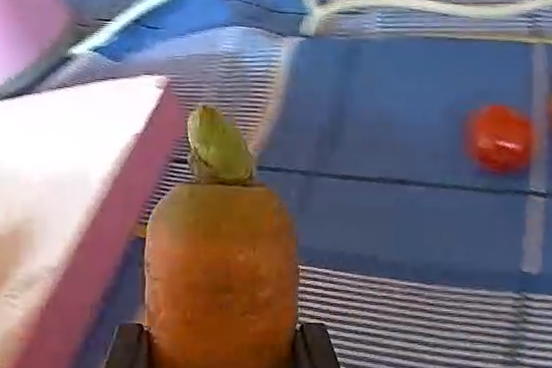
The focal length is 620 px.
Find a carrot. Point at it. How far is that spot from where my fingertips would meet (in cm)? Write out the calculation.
Where the fingertips would meet: pixel (224, 346), depth: about 12.9 cm
Carrot: pixel (222, 328), depth: about 11.0 cm
Forward = object depth - fingertip depth = 11.0 - 12.9 = -1.9 cm
Right of the fingertips: about -0.1 cm
Down from the fingertips: about -0.9 cm
Straight-line distance = sqrt(forward^2 + right^2 + down^2) = sqrt((-1.9)^2 + (-0.1)^2 + (-0.9)^2) = 2.1 cm
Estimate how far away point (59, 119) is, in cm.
33.9
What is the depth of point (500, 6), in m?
0.307
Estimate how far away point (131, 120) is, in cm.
32.0
